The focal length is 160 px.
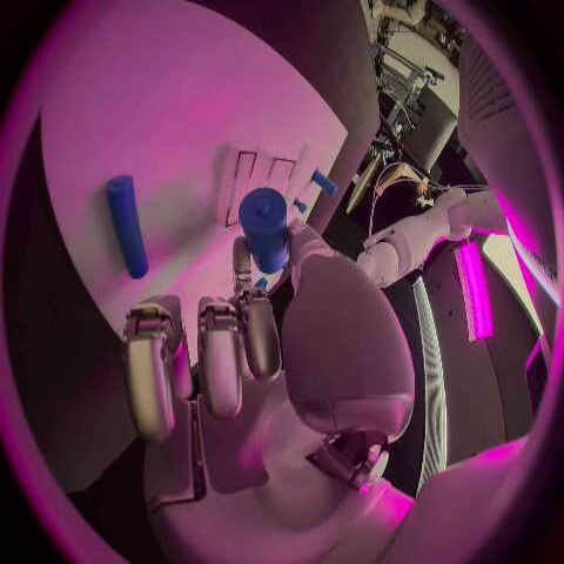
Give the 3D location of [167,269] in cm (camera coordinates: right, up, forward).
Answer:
(-9.1, 0.8, 11.2)

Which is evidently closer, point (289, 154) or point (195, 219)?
point (195, 219)

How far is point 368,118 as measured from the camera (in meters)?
0.281

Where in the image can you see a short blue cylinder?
(266,229)

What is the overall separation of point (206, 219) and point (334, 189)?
0.187 metres

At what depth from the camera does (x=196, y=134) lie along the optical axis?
0.234ft

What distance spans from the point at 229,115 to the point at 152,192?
0.204 ft

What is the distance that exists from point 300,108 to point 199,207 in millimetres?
123

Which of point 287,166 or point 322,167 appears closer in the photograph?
point 287,166

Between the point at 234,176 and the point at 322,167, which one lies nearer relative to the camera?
the point at 234,176

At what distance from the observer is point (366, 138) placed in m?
0.368

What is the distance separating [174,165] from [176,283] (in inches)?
3.49

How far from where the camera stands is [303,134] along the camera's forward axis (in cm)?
15.0

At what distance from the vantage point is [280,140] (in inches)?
5.12

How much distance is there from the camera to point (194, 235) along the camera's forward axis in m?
0.119

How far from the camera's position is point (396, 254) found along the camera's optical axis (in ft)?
1.009

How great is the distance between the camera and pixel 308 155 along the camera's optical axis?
18.6 centimetres

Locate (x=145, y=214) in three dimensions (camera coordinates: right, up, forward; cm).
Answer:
(-8.0, 3.2, 7.2)

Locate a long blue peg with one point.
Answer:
(126,225)
